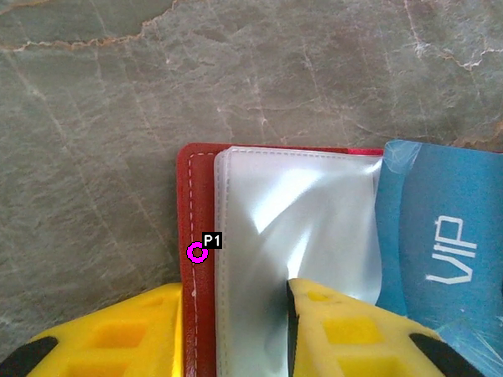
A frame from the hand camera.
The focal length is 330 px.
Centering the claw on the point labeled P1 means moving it 1.2 centimetres left and 1.5 centimetres up.
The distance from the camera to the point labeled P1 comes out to 8.9 centimetres.
